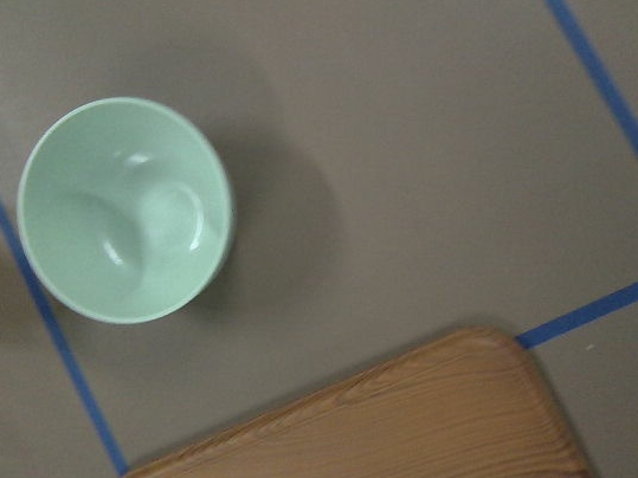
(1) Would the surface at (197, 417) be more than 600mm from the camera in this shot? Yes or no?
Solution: no
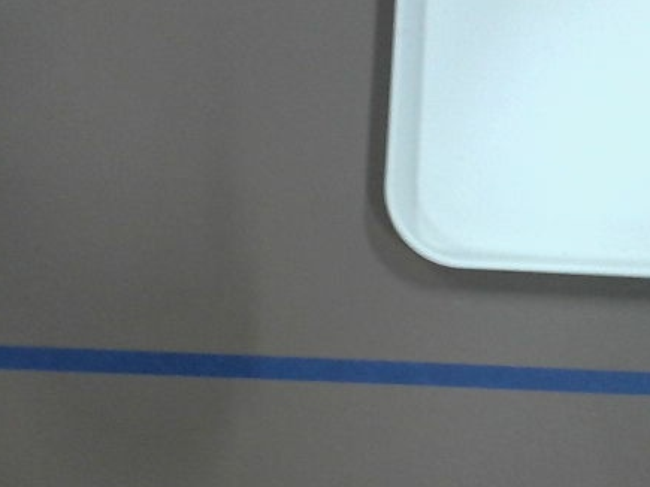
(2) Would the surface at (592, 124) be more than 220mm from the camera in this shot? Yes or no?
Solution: yes
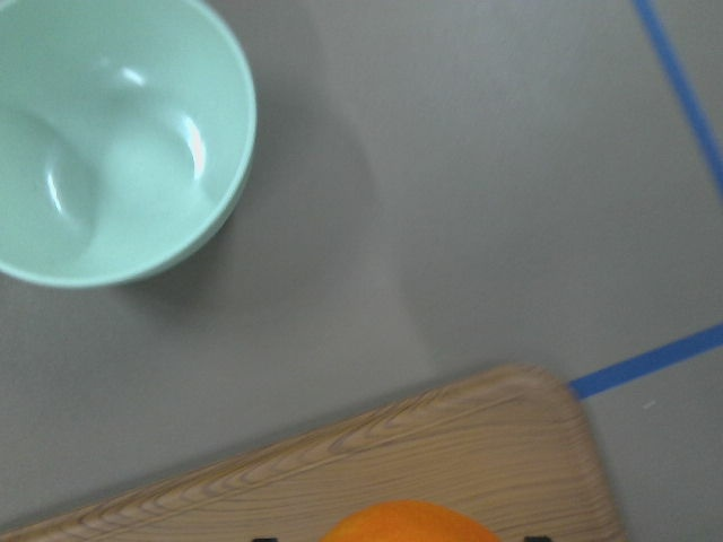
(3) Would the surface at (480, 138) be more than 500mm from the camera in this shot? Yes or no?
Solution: no
